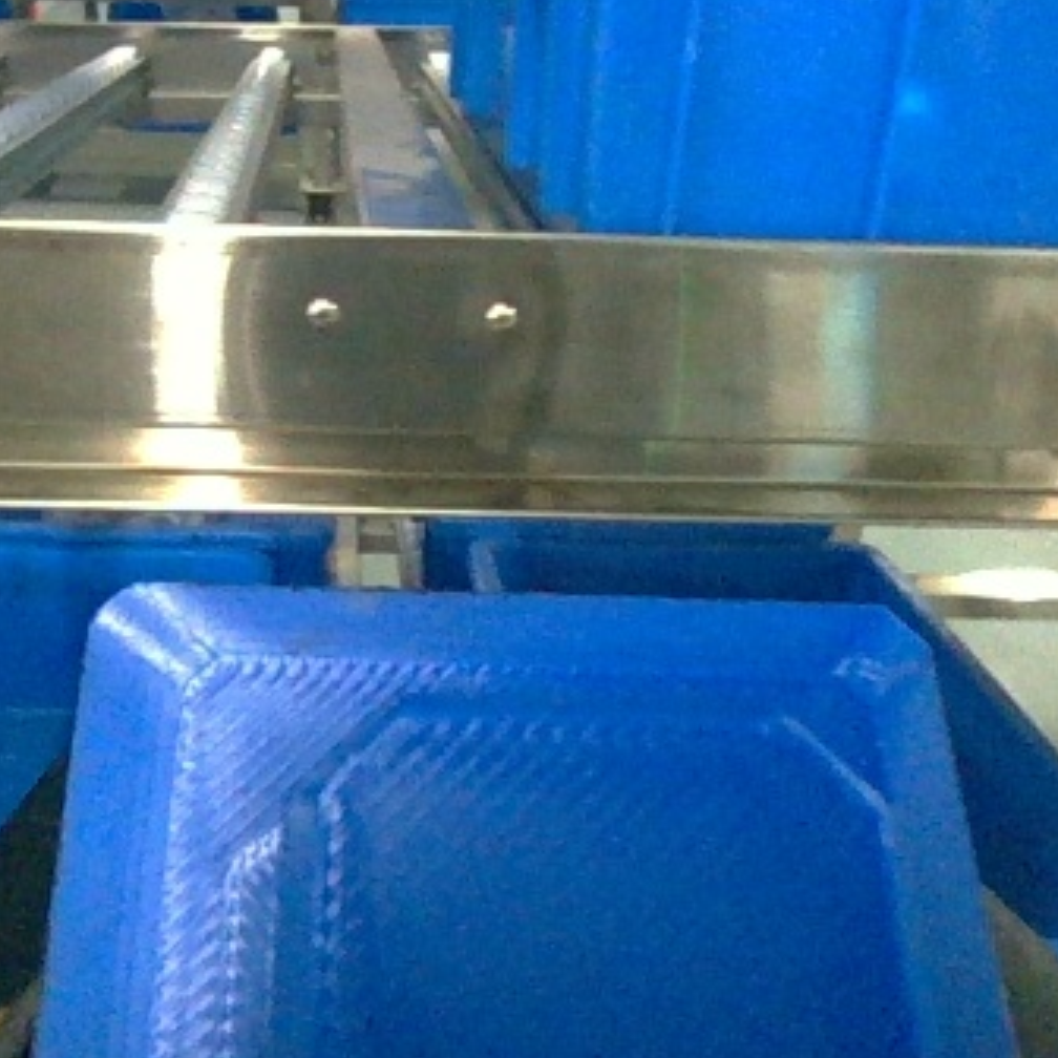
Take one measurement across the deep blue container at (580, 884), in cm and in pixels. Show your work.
Real size ≈ 4.6 cm
Opposite edges: (58, 884), (974, 884)
Size in pixels = 974 − 58 = 916 px
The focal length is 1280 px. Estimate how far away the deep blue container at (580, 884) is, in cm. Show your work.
Distance = focal length × real size ÷ size in pixels = 1280 × 4.6 ÷ 916 = 6.4 cm
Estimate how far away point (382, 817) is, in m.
0.063
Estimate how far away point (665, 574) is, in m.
1.084
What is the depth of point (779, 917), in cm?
6.2
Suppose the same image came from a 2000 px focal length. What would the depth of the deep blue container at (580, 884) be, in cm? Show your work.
Distance = focal length × real size ÷ size in pixels = 2000 × 4.6 ÷ 916 = 10.0 cm
